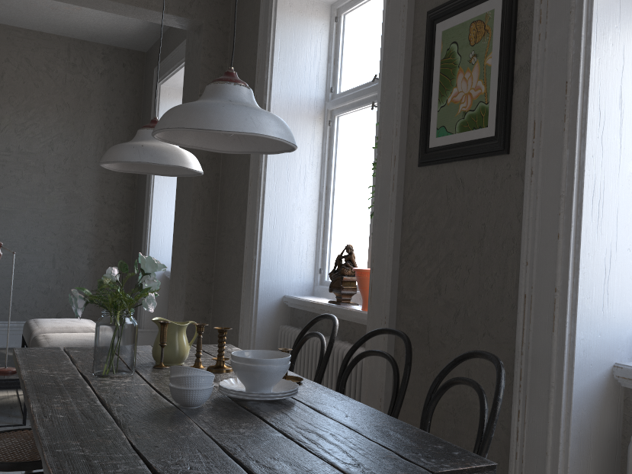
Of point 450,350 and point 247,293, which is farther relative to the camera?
point 247,293

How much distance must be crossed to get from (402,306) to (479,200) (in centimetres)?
61

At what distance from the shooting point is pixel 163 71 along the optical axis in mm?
6765

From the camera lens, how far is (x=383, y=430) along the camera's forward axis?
1738mm

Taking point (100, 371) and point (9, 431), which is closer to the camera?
point (100, 371)

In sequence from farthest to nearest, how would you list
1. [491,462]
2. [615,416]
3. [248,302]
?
[248,302] → [615,416] → [491,462]

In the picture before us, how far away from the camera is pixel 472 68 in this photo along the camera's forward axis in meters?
2.37

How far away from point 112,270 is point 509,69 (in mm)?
1502

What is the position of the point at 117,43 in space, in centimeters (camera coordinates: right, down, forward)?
(-214, -209, 752)

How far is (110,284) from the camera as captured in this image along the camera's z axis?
2320 mm

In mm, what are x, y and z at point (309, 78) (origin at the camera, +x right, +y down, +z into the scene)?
(-36, -999, 4267)

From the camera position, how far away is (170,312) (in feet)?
17.1

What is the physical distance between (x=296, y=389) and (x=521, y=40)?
132cm

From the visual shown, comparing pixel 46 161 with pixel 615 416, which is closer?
pixel 615 416

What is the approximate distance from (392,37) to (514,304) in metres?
1.33

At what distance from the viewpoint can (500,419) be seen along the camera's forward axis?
2125mm

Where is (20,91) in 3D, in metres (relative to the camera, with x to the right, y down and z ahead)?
(-3.02, -1.49, 7.23)

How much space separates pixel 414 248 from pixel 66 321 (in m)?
4.07

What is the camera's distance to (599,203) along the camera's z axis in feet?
6.24

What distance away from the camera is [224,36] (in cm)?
498

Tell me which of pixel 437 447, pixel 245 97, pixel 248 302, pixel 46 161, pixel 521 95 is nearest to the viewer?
pixel 437 447

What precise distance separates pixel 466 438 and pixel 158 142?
5.02 ft

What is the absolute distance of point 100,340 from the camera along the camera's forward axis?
2.26m
